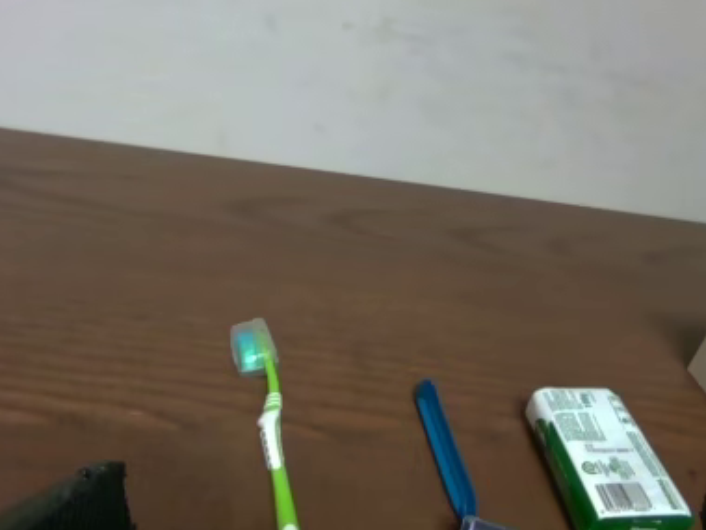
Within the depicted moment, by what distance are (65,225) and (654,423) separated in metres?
0.429

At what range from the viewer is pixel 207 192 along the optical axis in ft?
1.756

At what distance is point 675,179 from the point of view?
0.636 metres

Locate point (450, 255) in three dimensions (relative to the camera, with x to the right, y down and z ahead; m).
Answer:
(0.084, -0.008, 0.509)

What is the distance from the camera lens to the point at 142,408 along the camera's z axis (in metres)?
0.320

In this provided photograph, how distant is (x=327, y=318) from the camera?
1.335ft

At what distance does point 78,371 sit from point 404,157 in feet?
1.237

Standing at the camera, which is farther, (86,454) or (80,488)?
(86,454)

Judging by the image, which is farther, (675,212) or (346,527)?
(675,212)

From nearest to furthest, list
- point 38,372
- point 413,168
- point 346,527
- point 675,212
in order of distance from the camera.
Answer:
point 346,527
point 38,372
point 413,168
point 675,212

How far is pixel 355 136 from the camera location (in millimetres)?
595

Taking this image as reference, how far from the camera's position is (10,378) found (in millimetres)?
323

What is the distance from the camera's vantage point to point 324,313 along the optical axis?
0.413 m

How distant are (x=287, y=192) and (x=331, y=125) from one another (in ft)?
0.276

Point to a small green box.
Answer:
(606, 469)

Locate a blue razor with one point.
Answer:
[446, 469]

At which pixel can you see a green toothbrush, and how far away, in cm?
(277,469), 28.8 cm

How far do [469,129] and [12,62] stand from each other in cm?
41.4

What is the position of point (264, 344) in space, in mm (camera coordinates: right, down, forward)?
(-50, 46, 356)

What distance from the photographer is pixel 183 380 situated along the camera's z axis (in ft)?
1.118
